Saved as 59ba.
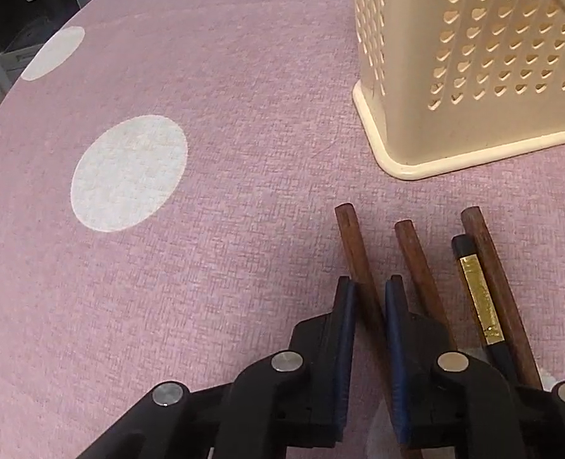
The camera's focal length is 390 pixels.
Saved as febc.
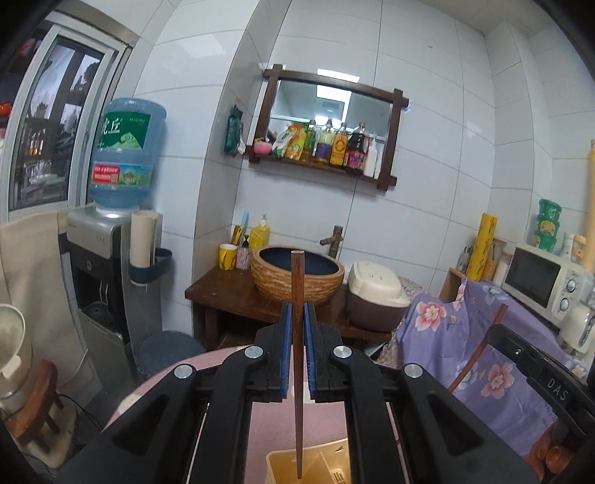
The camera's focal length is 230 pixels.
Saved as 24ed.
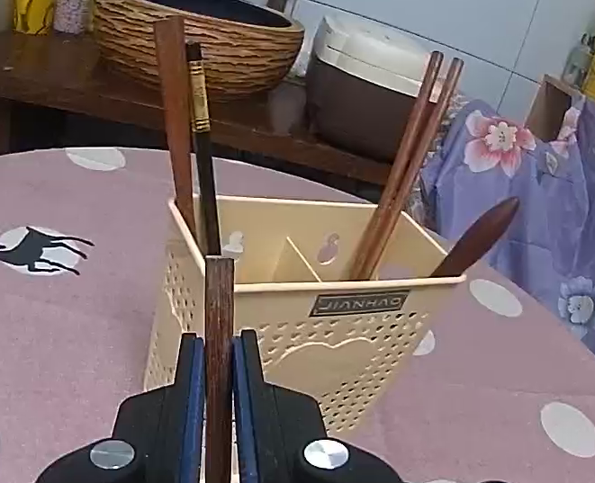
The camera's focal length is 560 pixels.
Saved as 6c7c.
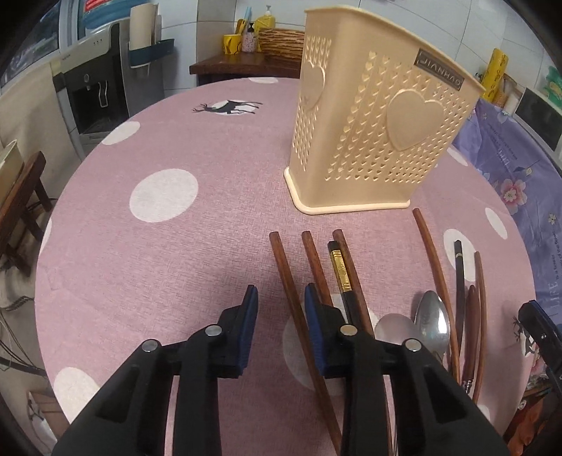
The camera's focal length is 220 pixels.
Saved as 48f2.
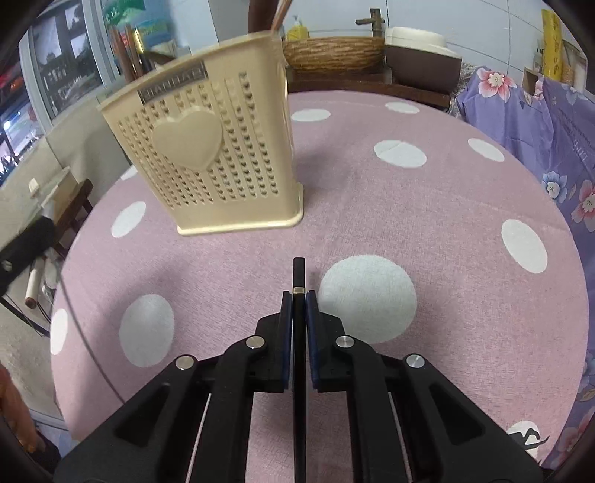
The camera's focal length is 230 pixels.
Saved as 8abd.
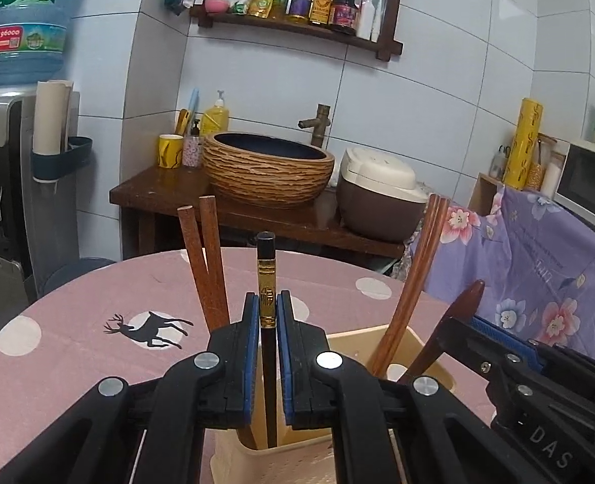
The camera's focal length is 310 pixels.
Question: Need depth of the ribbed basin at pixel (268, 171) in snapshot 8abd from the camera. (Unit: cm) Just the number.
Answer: 72.7

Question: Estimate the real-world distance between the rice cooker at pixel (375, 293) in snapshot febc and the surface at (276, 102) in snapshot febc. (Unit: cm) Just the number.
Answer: 104.7

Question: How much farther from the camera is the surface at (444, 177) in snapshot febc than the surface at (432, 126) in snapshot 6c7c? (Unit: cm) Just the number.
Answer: 92.4

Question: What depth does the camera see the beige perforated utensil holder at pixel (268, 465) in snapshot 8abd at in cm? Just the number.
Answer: 12.3

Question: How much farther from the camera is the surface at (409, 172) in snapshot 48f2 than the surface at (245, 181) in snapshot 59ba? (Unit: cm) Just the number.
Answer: 6.8

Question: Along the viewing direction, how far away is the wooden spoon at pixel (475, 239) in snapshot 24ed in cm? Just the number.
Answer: 26.7

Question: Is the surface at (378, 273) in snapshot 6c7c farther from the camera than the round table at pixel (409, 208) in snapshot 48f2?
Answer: no

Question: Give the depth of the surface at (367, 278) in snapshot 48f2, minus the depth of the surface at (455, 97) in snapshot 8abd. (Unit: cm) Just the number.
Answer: -87.8

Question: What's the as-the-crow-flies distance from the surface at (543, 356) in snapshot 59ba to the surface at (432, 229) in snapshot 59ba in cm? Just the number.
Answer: 6.3

